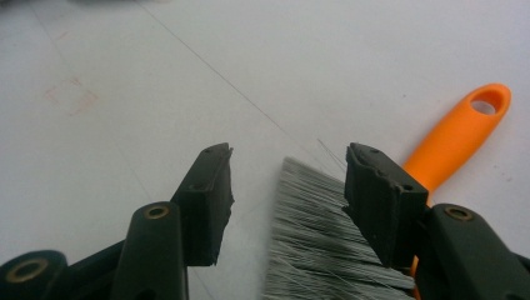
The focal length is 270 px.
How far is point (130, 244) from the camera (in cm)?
5.7
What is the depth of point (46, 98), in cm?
21.4
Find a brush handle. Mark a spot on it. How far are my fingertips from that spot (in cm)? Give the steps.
Where the fingertips would meet: pixel (286, 165), depth ≈ 11.2 cm
Brush handle: pixel (455, 139), depth ≈ 15.7 cm
Ahead = object depth - fingertip depth = 15.7 - 11.2 = 4.5 cm
Right of the fingertips ≈ 10.3 cm
Down from the fingertips ≈ -1.3 cm
Distance = sqrt(ahead^2 + right^2 + down^2) = sqrt(4.5^2 + 10.3^2 + (-1.3)^2) = 11.3 cm
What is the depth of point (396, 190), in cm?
7.1
